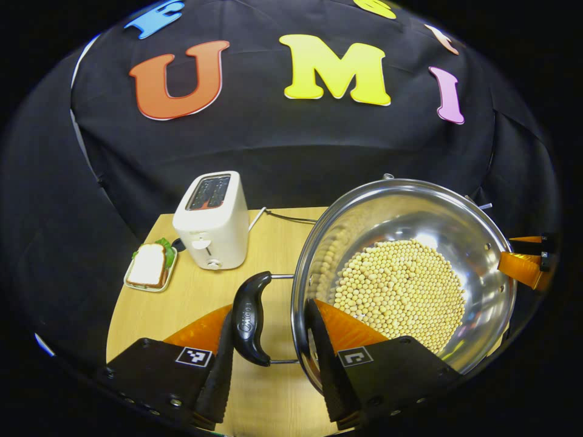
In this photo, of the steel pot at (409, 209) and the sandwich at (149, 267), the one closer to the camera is the steel pot.
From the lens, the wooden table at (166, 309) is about 30.5 centimeters away.
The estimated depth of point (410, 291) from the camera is 17.2 centimeters.
